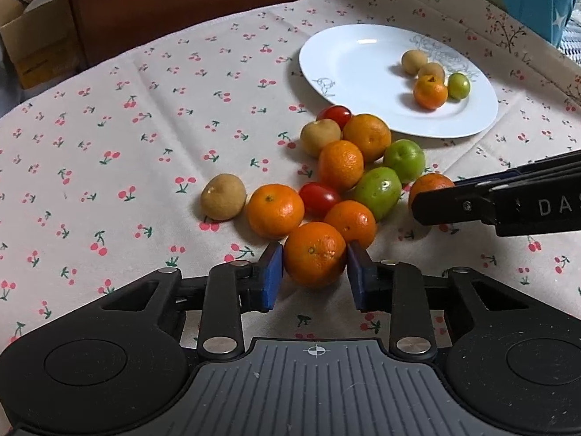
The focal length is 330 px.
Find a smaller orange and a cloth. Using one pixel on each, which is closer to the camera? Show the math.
Smaller orange: pixel (351, 224), depth ≈ 17.3 cm
Cloth: pixel (95, 129), depth ≈ 23.6 cm
Comparison: 17.3 < 23.6
Closer: smaller orange
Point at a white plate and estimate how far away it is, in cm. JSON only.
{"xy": [352, 71], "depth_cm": 31.4}
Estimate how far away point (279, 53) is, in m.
0.335
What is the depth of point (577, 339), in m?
0.049
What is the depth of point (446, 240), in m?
0.198
